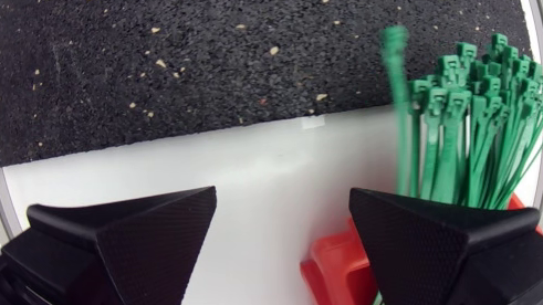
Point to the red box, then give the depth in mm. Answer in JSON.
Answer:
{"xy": [329, 272], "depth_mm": 99}

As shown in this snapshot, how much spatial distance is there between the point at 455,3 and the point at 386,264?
0.206m

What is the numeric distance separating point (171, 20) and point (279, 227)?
14.7 cm

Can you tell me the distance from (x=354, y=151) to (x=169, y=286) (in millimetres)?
135

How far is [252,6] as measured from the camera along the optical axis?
0.409 ft

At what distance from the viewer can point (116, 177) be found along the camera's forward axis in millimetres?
142

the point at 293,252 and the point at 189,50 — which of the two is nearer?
the point at 189,50

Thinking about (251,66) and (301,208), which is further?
(301,208)

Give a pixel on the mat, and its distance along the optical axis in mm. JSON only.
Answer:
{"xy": [219, 41], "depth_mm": 127}

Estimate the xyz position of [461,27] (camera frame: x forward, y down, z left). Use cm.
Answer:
(14.4, -10.0, -15.7)

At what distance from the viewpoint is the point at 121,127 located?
0.424ft

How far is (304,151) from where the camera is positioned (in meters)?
0.158

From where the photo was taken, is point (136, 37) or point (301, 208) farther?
point (301, 208)

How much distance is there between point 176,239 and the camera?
0.267ft

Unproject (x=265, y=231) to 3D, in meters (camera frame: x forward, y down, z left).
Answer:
(0.167, 0.054, 0.004)

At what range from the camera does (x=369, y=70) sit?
0.142 meters

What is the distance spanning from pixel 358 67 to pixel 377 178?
0.261 ft

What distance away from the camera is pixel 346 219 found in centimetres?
17.4

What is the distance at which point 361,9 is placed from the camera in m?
0.133
